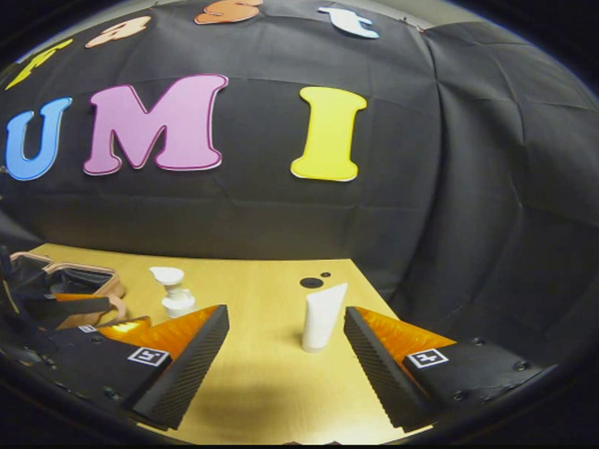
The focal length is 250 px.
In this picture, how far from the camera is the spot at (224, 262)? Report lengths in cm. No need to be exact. I'd say 60 centimeters.
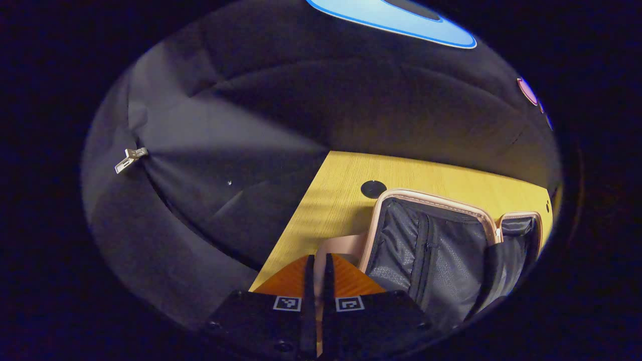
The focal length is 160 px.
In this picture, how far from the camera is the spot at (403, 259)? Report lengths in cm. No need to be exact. I'd say 18 centimeters.
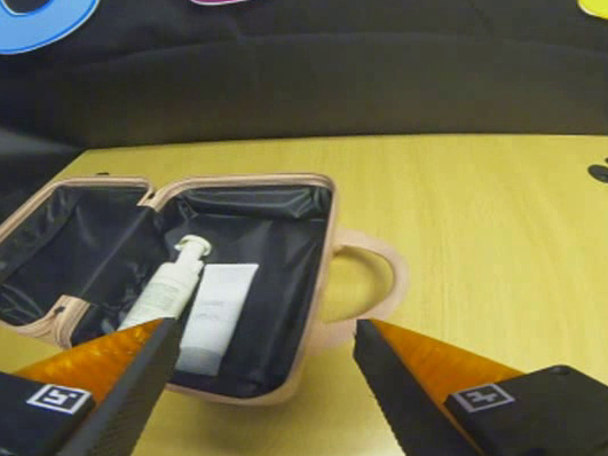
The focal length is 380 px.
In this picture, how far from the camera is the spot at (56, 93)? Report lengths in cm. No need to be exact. I'd say 49 centimeters.
